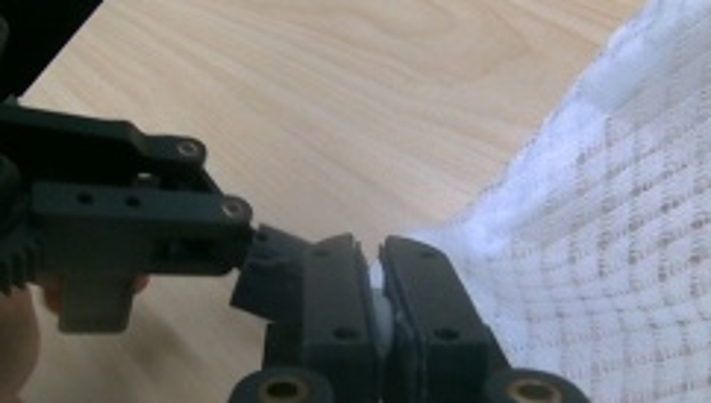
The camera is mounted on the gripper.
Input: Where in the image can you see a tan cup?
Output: not in the image
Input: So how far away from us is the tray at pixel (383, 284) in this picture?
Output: not found
